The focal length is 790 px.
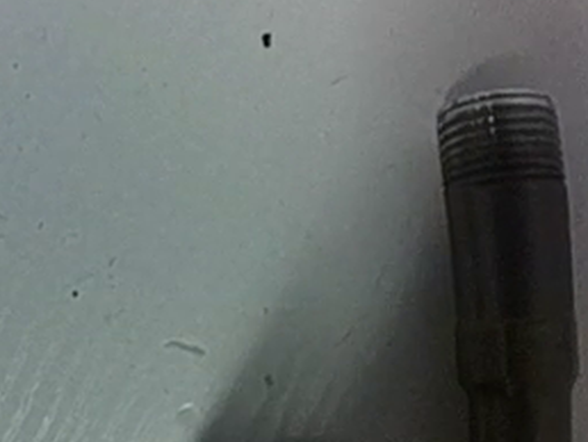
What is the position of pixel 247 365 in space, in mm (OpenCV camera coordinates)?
(-8, 25, 132)

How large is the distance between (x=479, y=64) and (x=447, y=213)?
2.9 centimetres

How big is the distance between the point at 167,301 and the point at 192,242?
11 millimetres

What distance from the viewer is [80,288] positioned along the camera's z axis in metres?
0.136

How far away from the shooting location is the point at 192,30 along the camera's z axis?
0.461 ft

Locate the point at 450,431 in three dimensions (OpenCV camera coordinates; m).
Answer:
(0.027, 0.035, 0.128)

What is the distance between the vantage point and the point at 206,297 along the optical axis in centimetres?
13.4

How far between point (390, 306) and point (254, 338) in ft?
0.078

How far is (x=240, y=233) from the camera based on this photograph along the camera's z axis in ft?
0.443

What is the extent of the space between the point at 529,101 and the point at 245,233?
0.173 ft

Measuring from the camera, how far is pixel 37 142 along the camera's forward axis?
14.0cm

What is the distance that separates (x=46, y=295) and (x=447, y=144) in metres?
0.075

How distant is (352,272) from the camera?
0.133 meters

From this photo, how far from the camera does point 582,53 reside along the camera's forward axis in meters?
0.134

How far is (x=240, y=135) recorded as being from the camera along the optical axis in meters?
0.137

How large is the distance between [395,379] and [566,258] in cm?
3.5

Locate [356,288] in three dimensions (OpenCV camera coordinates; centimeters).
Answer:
(1.1, 1.1, 13.2)

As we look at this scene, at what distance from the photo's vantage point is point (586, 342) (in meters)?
0.128
